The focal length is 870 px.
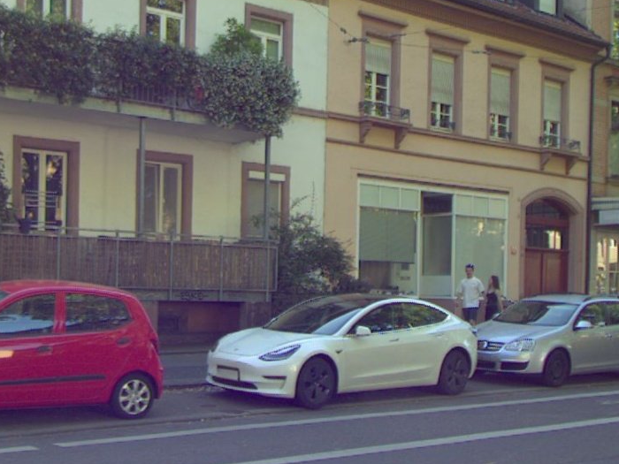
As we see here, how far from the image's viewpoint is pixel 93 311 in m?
9.96

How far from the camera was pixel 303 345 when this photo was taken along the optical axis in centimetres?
1154

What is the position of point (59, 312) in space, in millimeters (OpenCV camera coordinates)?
(-2824, 868, 9519)

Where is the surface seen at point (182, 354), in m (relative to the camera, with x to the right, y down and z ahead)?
(-2.22, 2.05, 14.95)

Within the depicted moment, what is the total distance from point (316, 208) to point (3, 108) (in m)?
7.87

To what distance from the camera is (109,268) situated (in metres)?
15.2

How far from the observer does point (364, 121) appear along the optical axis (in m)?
21.4

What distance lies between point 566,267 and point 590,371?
11.1m

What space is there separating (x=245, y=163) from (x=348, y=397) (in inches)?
322

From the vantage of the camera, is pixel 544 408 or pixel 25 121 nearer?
pixel 544 408

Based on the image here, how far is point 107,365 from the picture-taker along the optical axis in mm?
9809

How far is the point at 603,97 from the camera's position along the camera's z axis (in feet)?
94.0

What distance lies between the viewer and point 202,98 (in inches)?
654

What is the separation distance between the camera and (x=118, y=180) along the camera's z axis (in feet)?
55.9

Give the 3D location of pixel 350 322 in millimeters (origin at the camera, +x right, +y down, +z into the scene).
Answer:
(523, 1193, 12188)

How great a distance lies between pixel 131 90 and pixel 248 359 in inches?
253

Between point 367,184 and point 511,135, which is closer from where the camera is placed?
point 367,184

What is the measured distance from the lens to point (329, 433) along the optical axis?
29.5 ft

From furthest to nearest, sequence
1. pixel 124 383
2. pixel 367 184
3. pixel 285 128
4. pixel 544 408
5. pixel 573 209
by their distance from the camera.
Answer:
pixel 573 209 > pixel 367 184 > pixel 285 128 > pixel 544 408 > pixel 124 383

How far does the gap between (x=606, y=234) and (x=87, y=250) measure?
66.8 ft

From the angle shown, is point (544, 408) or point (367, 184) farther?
point (367, 184)

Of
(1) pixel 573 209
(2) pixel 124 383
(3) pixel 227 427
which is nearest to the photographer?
(3) pixel 227 427

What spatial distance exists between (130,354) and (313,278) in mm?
10670
